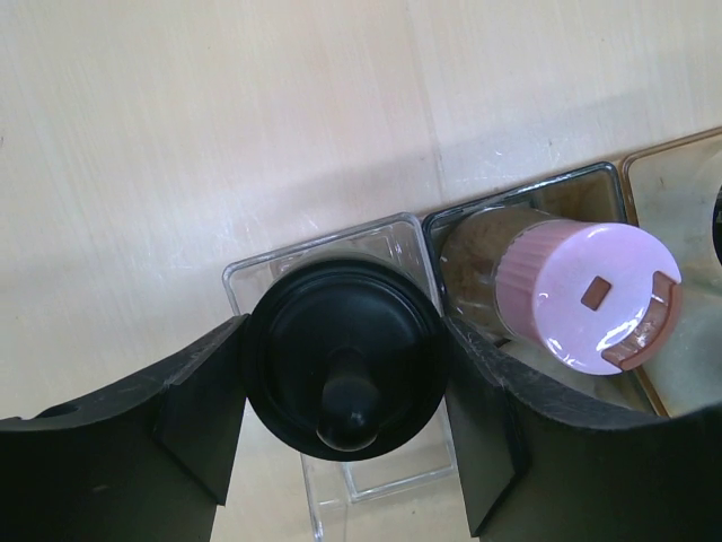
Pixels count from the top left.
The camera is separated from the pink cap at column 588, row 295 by 130 mm.
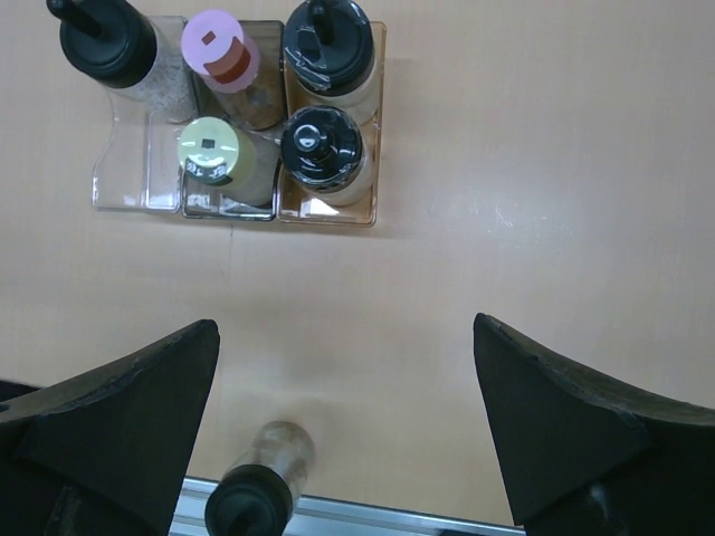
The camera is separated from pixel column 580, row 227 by 392 mm.
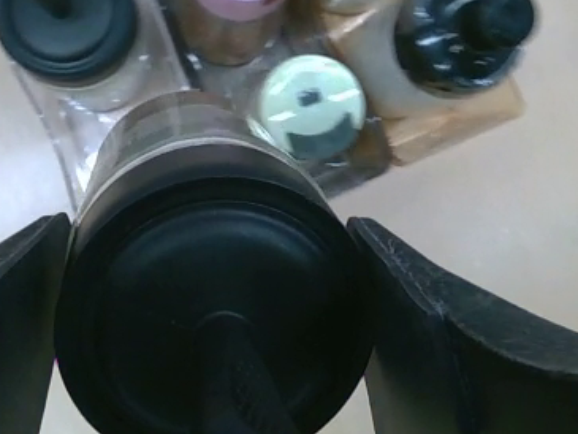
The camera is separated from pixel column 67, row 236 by 143 mm.
